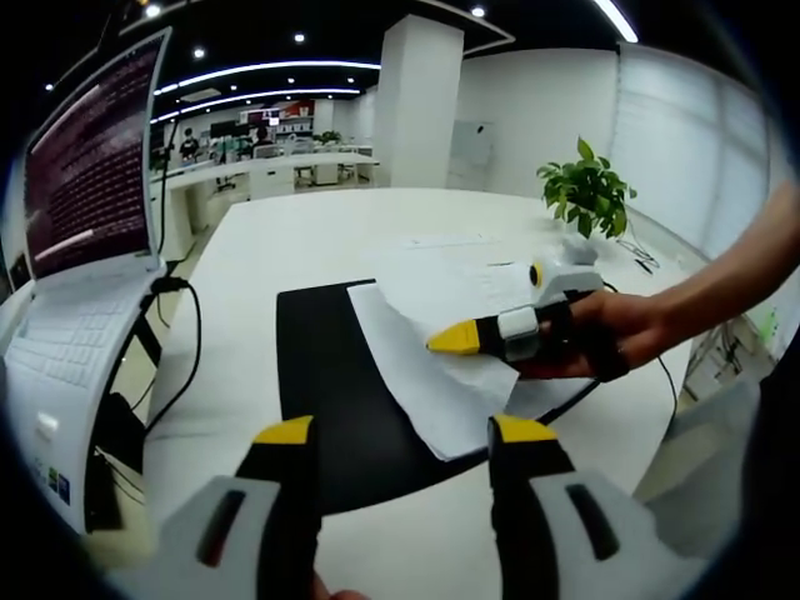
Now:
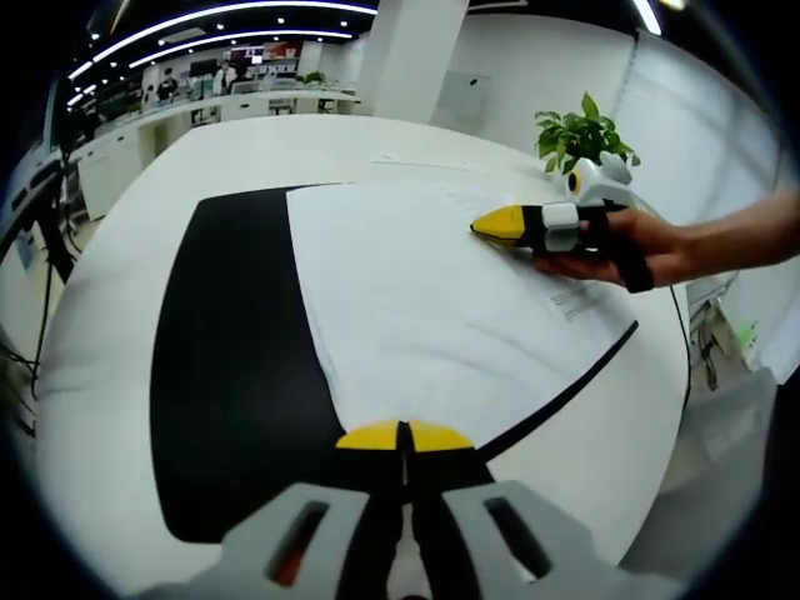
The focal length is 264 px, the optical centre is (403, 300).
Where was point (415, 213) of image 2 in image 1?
[444, 300]
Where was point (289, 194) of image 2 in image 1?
[349, 290]
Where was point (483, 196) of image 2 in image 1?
[494, 272]
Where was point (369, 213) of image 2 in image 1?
[411, 304]
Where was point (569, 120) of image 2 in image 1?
[567, 169]
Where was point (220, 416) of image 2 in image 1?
[340, 443]
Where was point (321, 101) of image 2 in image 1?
[341, 166]
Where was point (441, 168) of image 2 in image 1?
[460, 245]
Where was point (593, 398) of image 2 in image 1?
[574, 418]
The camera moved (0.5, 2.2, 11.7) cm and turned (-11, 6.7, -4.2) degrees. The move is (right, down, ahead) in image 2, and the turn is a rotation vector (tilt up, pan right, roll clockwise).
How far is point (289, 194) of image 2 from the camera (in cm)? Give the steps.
In image 1: (349, 290)
Lens distortion: too large to triangulate
Estimated depth ~ 26.3 cm
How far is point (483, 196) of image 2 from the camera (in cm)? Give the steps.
In image 1: (494, 272)
Lens distortion: too large to triangulate
Estimated depth ~ 36.6 cm
